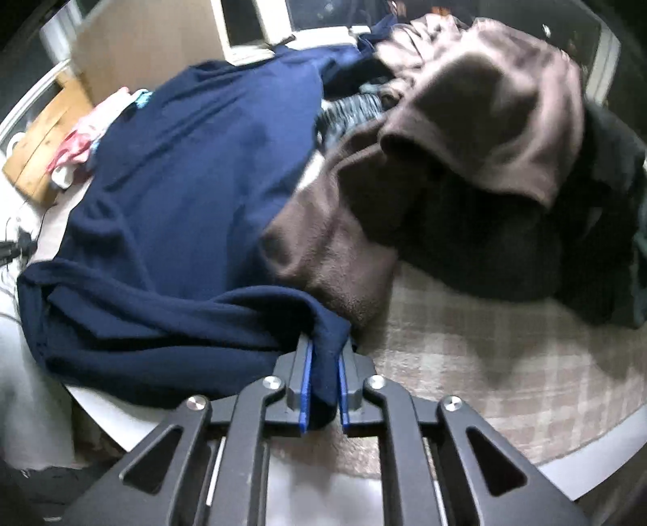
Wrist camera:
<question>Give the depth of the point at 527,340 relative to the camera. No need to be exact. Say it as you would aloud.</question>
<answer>One hundred twenty-nine millimetres</answer>
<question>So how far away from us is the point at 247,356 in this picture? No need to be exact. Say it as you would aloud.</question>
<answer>One hundred forty millimetres</answer>
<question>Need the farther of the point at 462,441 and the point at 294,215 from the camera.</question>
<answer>The point at 294,215</answer>
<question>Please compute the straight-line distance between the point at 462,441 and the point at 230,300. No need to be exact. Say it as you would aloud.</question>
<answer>One hundred thirty-seven millimetres</answer>
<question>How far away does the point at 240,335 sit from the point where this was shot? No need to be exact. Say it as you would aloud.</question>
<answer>One hundred forty-four millimetres</answer>
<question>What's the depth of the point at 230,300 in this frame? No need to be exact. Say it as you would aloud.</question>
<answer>One hundred forty-three millimetres</answer>
